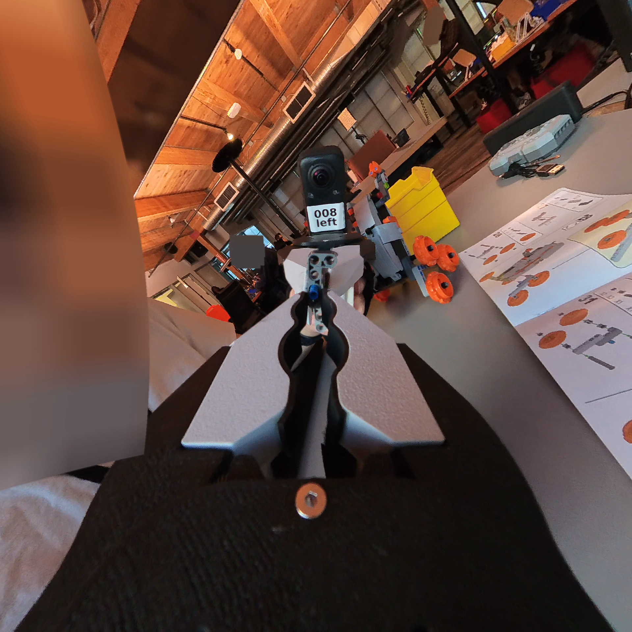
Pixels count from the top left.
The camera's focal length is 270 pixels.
**Question:** I need to know which of the surface at (150, 144) and the surface at (501, 391) is farther from the camera.
[1] the surface at (501, 391)
[2] the surface at (150, 144)
**Answer:** [2] the surface at (150, 144)

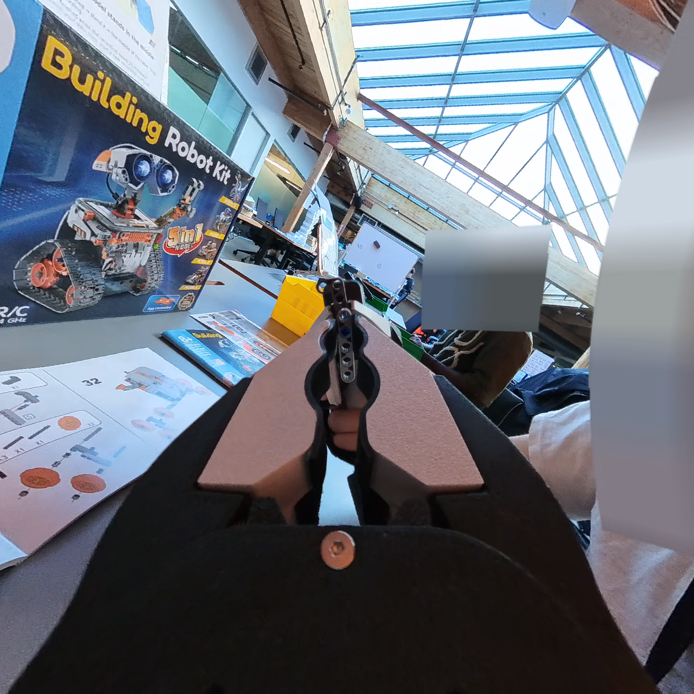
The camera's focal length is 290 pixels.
**Question:** I need to know which of the surface at (155, 155) and the surface at (505, 353) is farther from the camera.
[1] the surface at (155, 155)
[2] the surface at (505, 353)
**Answer:** [2] the surface at (505, 353)

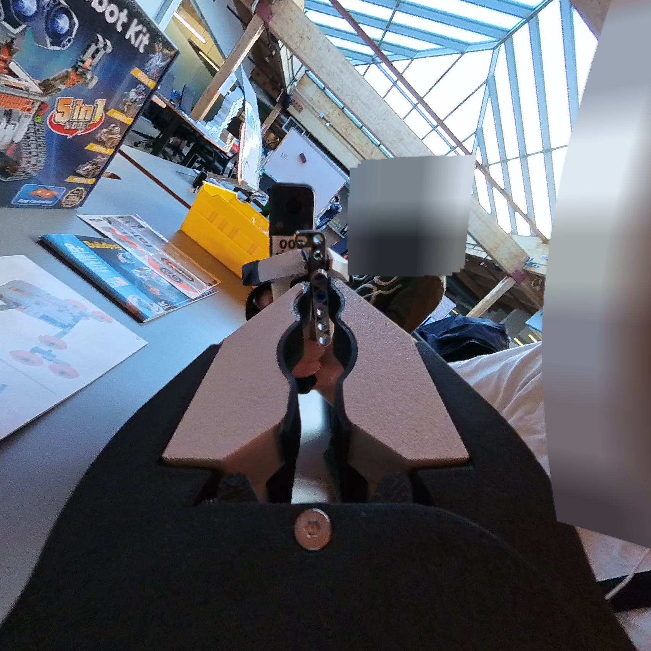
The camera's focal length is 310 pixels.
**Question:** I need to know which of the surface at (450, 471) and the surface at (204, 631) is farther from the camera.
[1] the surface at (204, 631)
[2] the surface at (450, 471)
**Answer:** [2] the surface at (450, 471)

